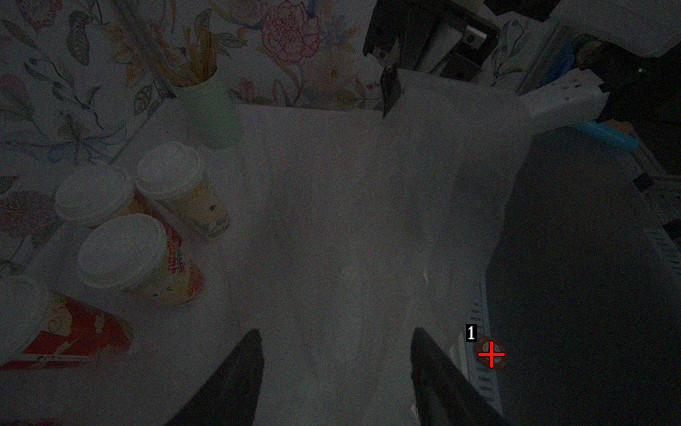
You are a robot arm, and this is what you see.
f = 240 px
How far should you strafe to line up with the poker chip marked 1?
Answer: Estimate: 231 millimetres to the right.
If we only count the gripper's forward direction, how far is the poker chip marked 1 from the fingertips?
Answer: 164 millimetres forward.
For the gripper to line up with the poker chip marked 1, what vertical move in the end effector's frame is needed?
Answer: Moving 257 millimetres down aligns it.
